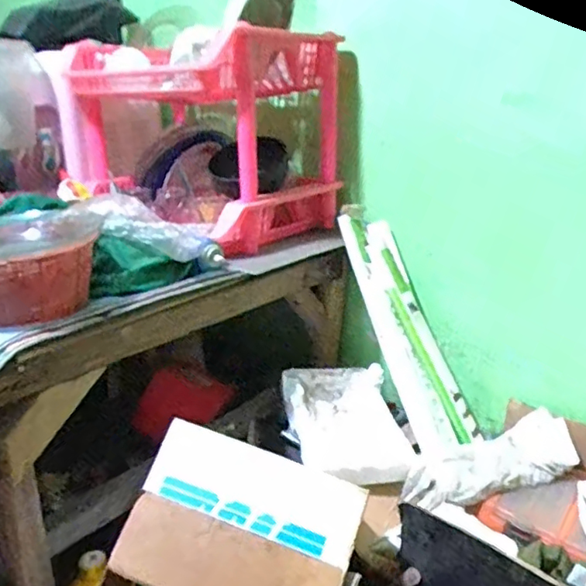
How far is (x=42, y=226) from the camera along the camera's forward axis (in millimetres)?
780

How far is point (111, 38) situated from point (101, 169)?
26.8 centimetres

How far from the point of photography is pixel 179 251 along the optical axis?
2.666 ft

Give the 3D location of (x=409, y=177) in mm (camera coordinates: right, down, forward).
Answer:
(214, -211, 1038)

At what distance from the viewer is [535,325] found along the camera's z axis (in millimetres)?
966

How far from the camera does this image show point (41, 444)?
0.70 metres

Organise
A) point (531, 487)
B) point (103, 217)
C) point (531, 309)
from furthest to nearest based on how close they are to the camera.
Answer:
point (531, 309) → point (531, 487) → point (103, 217)

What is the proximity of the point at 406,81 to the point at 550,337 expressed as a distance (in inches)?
19.80

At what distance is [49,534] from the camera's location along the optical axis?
79.1 centimetres

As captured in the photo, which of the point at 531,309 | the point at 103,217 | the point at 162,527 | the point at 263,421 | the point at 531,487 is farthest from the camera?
the point at 263,421

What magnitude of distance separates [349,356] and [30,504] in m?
0.76

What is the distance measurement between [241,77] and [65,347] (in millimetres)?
466

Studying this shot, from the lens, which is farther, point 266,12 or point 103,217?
point 266,12

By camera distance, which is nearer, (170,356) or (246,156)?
(246,156)

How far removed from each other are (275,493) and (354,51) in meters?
0.75

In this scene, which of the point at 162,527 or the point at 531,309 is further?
the point at 531,309

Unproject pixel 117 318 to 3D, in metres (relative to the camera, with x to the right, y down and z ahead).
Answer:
(-0.229, 0.034, 0.738)

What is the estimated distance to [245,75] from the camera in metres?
0.84

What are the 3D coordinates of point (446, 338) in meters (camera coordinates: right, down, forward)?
(0.291, 0.086, 1.071)

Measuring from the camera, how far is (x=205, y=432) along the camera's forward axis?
28.80 inches

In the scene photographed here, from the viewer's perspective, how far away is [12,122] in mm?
1051

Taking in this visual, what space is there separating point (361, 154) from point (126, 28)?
0.59m

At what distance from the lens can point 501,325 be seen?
3.290 ft
